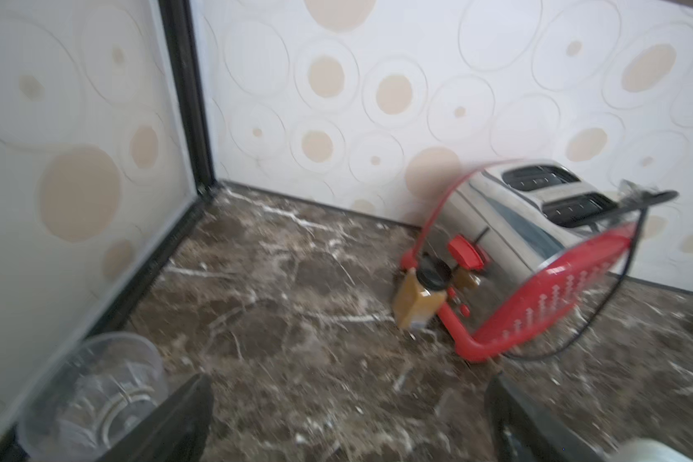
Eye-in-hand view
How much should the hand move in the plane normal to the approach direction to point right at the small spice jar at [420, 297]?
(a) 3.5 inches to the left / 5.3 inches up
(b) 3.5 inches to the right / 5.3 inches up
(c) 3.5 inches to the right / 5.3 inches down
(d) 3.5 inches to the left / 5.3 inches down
(c) 3.5 inches to the right / 5.3 inches down
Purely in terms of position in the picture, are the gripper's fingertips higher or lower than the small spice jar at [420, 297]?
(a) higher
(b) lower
(b) lower
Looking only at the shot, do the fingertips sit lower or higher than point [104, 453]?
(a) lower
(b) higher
(b) higher
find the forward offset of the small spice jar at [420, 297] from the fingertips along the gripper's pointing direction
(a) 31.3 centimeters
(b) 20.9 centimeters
(b) 20.9 centimeters
